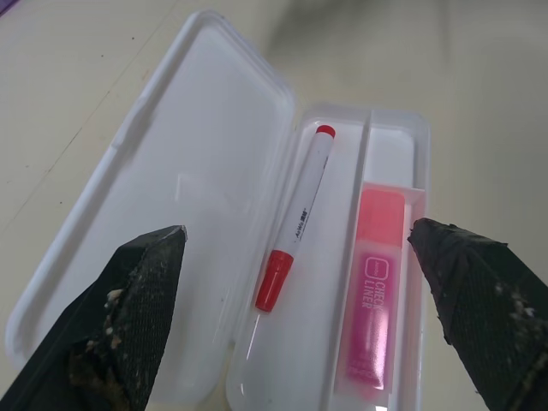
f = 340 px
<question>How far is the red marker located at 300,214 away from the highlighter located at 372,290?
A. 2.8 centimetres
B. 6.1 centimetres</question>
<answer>B.</answer>
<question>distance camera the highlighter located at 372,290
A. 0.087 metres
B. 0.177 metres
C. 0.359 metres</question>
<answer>B.</answer>
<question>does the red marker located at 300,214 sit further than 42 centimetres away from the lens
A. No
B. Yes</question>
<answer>A.</answer>
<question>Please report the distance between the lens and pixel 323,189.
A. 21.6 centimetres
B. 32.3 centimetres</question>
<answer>A.</answer>
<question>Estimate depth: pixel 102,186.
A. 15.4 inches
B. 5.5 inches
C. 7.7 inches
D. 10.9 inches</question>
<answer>B.</answer>
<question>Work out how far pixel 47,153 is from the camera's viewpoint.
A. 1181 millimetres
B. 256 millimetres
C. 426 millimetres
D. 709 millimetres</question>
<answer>B.</answer>
